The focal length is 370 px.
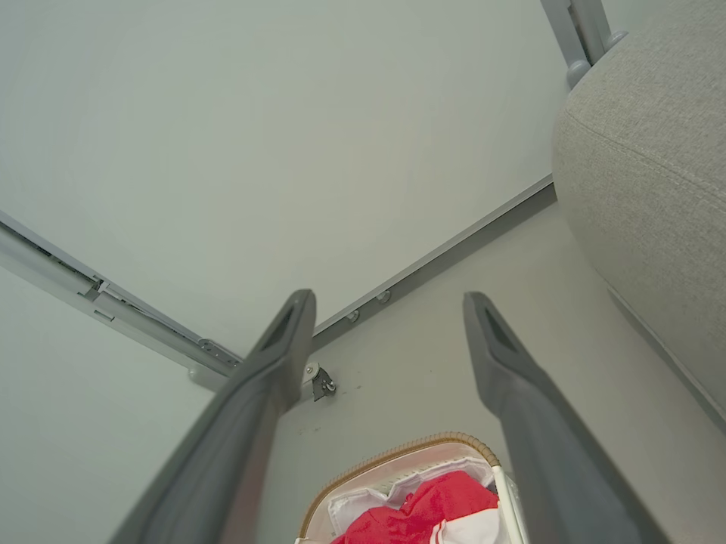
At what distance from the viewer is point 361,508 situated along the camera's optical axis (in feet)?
1.607

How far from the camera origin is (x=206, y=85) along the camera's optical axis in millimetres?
586

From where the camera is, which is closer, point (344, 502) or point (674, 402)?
point (674, 402)

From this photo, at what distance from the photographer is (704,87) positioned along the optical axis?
23.1 centimetres

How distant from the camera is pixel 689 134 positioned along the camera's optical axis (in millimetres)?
229

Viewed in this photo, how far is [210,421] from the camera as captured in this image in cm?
6.9

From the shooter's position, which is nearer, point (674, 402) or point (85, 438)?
point (674, 402)

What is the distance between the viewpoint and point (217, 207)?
0.713m

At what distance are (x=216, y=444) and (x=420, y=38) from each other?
0.638 metres

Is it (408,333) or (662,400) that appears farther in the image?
(408,333)

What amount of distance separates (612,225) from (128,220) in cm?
78.3

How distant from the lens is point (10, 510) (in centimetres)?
47.4

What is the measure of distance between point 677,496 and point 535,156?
21.48 inches

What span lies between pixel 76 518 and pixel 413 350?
0.598m

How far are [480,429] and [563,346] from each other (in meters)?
0.179

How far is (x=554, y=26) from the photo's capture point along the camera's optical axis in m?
0.549

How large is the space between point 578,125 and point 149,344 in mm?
818

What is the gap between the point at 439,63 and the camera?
1.896 ft

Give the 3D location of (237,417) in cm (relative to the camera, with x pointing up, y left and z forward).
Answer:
(-2.7, 2.3, 6.9)

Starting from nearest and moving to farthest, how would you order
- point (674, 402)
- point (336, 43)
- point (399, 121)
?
1. point (674, 402)
2. point (336, 43)
3. point (399, 121)

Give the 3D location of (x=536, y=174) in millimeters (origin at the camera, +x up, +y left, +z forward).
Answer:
(185, -331, 693)

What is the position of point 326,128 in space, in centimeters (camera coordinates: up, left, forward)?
(24.6, 6.2, 63.4)

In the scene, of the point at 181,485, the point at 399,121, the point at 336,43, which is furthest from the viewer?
the point at 399,121
